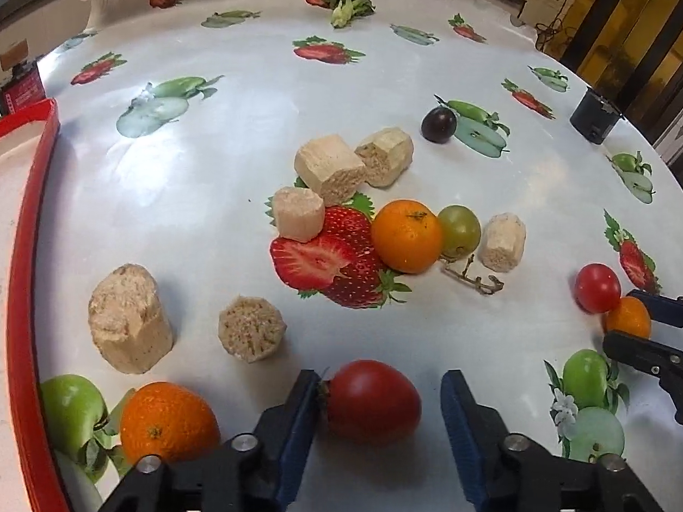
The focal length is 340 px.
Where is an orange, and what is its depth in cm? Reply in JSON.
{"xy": [407, 231], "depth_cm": 14.5}
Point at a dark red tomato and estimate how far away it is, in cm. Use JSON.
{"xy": [374, 406], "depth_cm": 10.2}
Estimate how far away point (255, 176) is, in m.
0.172
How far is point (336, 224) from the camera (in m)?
0.169
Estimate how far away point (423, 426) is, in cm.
13.0
